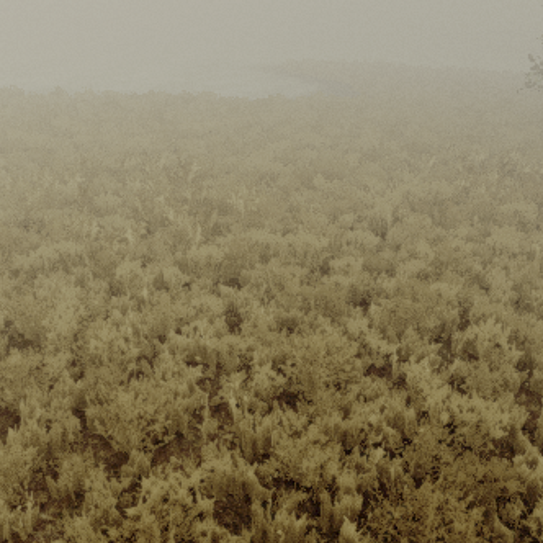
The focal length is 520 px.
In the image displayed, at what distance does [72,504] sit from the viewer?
15.3 feet

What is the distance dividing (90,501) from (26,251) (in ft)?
15.3

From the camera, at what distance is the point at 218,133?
16.4 meters

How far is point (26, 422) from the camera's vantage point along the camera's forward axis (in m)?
5.13

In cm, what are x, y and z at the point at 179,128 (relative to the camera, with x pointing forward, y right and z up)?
(1616, -299, 464)

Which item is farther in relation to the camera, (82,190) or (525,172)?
(525,172)

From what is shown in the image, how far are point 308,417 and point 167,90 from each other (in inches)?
900

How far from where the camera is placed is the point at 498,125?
18877 mm

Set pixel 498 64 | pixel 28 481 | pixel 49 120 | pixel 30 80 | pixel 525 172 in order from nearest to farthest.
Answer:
pixel 28 481, pixel 525 172, pixel 49 120, pixel 30 80, pixel 498 64

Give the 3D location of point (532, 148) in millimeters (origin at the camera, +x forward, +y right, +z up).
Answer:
(16052, 7811, 3823)

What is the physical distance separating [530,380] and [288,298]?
305 centimetres

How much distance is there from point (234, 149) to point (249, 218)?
14.5 ft

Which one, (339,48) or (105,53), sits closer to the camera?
(105,53)

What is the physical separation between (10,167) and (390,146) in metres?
10.2

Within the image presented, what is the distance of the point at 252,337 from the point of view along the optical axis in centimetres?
621

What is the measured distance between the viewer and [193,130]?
50.0 ft

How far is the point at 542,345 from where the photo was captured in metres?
6.97

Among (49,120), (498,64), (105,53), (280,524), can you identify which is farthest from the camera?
(498,64)

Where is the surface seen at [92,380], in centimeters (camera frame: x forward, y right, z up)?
(550, -188, -110)

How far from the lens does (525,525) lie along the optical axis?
504 cm

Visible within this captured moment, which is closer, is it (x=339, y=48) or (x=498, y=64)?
(x=498, y=64)

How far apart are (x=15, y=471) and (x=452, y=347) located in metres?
5.30

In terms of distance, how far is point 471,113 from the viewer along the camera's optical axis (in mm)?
21662
